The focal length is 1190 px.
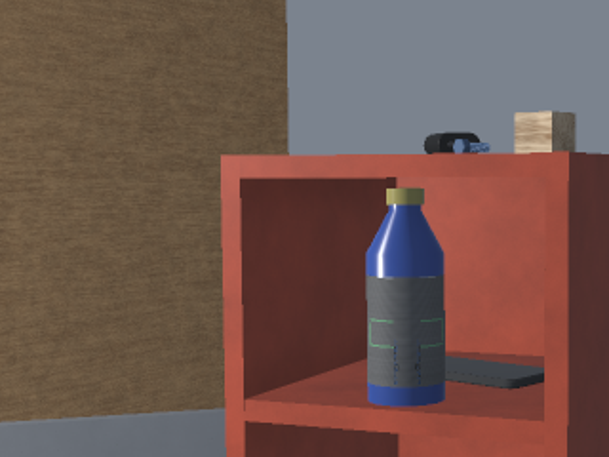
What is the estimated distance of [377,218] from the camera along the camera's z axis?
1190mm

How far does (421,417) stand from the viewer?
89.8cm

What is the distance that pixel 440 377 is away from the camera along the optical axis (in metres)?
0.935

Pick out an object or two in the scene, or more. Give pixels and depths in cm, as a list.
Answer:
- block [547, 132]: 102.9 cm
- bottle [406, 307]: 91.9 cm

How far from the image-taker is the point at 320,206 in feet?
3.556

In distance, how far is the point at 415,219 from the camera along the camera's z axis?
0.932 metres

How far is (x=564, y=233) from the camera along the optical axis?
0.838 m

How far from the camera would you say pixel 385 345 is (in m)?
0.927
